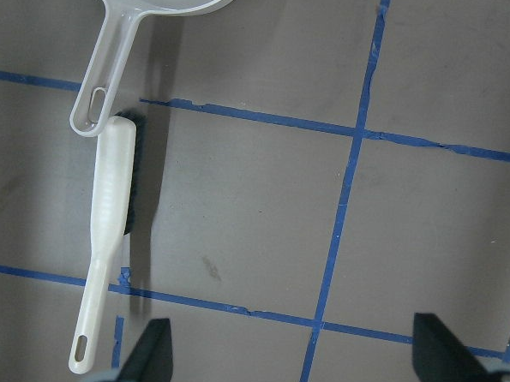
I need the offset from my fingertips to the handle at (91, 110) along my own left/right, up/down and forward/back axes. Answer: 17.2 cm to the left, then 10.0 cm up, then 22.9 cm forward
